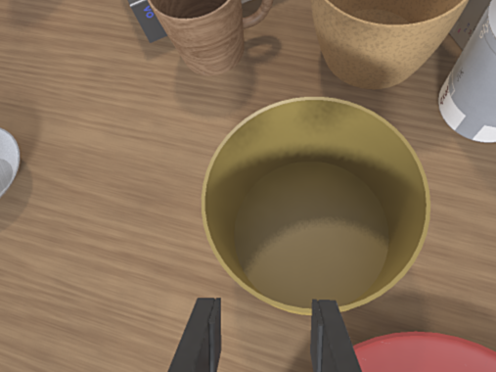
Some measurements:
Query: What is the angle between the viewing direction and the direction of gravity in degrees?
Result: about 21°
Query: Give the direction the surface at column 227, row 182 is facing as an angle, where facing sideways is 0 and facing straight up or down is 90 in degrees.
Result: about 1°
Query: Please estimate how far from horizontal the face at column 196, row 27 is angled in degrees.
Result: about 86°
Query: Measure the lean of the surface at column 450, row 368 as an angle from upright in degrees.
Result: about 69°
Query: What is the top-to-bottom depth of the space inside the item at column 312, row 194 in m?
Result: about 0.095 m
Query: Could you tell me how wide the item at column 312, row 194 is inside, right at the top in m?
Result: about 0.129 m
